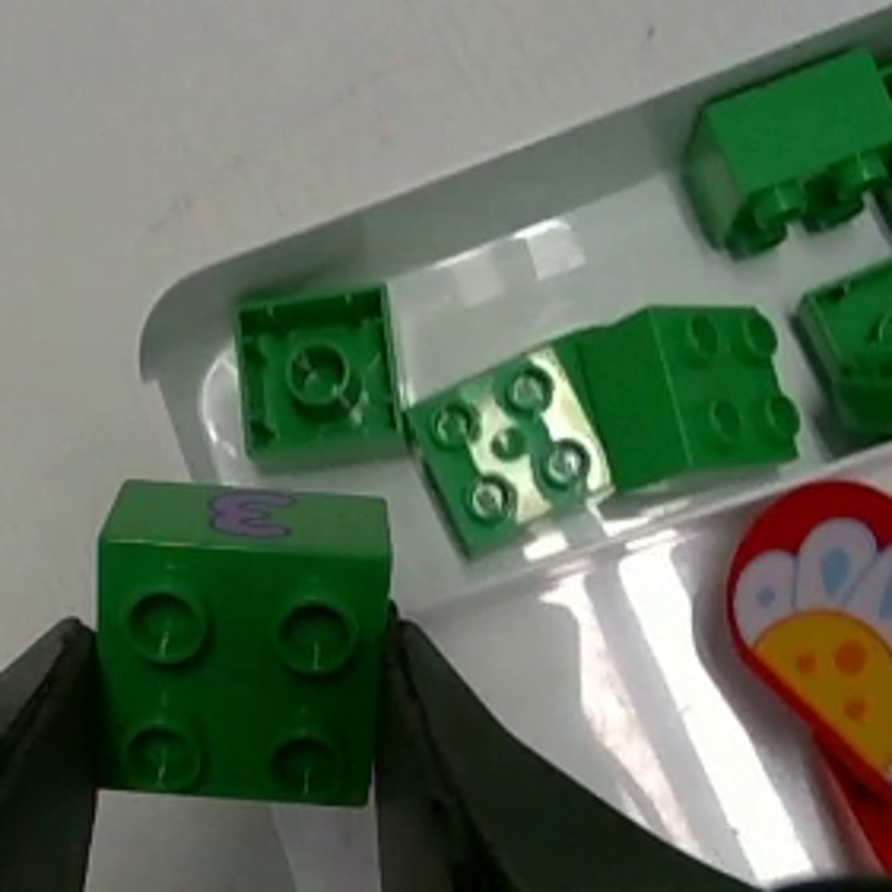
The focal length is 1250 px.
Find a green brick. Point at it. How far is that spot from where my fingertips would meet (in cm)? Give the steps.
Where the fingertips would meet: at (240, 649), depth: about 14.9 cm
Green brick: at (246, 595), depth: about 13.0 cm
Ahead = object depth - fingertip depth = 13.0 - 14.9 = -1.9 cm
Right of the fingertips: about 0.1 cm
Down from the fingertips: about -0.8 cm
Total distance = sqrt(ahead^2 + right^2 + down^2) = sqrt((-1.9)^2 + 0.1^2 + (-0.8)^2) = 2.1 cm
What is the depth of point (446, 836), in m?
0.086
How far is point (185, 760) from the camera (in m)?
0.136
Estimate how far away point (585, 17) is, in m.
0.273
